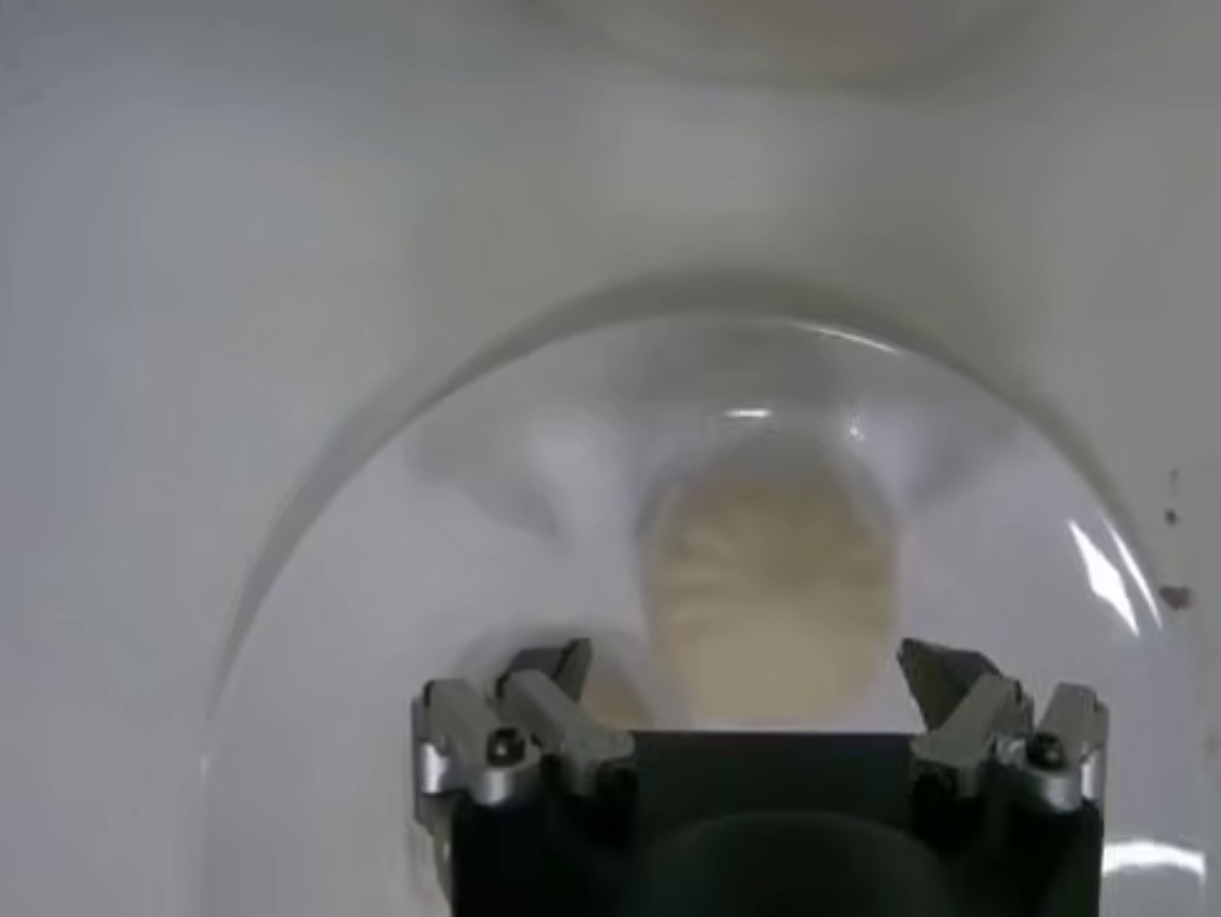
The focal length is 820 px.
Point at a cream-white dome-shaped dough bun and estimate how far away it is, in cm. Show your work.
Position in the image: (771, 586)
Opposite edges: (646, 589), (890, 589)
Size in the image = 890 − 646 = 244 px
Actual size ≈ 8.3 cm
Depth = focal length × actual size / size in the image = 820 × 8.3 / 244 = 27.9 cm
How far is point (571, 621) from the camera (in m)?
0.27
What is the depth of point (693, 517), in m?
0.27
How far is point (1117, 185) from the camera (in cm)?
30.5
